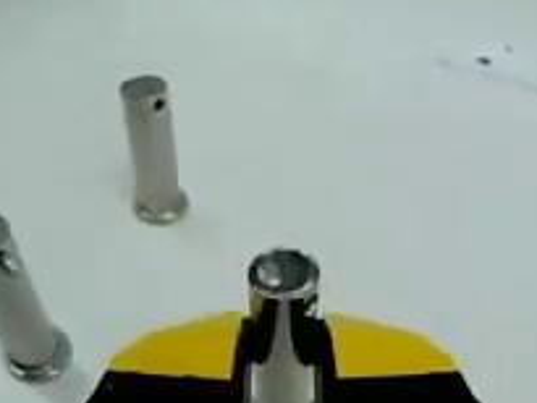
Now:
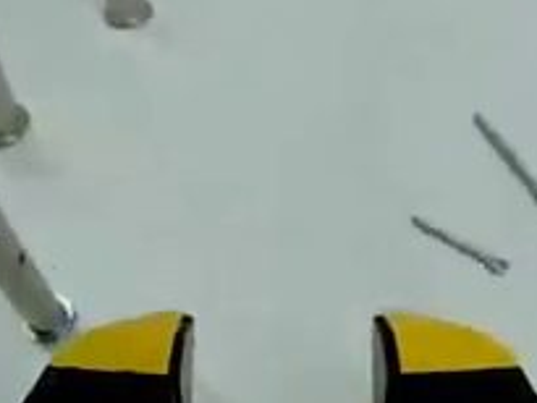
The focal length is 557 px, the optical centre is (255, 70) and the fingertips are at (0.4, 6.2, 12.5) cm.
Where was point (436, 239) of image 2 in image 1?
out of view
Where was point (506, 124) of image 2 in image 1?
out of view
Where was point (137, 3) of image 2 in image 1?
[172, 195]
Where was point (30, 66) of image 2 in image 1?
[59, 275]
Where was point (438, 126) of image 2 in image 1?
[524, 311]
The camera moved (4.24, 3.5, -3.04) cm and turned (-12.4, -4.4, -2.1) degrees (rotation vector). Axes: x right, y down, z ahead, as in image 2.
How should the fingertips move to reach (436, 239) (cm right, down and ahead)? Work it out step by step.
Match in image 1: out of view, so can't triangulate
Estimated depth: about 17.9 cm
Right of the camera: about 6.2 cm
Down from the camera: about 5.8 cm
From the fingertips = (right, down, depth) - fingertips = (6.2, 5.8, 17.9) - (0.4, 6.2, 12.5) = (5.8, -0.4, 5.4) cm
Would closing now pinch that exact spot? no
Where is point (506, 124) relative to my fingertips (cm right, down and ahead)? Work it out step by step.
Match in image 1: out of view, so can't triangulate
Estimated depth: about 22.0 cm
Right of the camera: about 10.7 cm
Down from the camera: about 2.3 cm
From the fingertips = (right, down, depth) - fingertips = (10.7, 2.3, 22.0) - (0.4, 6.2, 12.5) = (10.3, -3.9, 9.5) cm
Would closing now pinch that exact spot? no
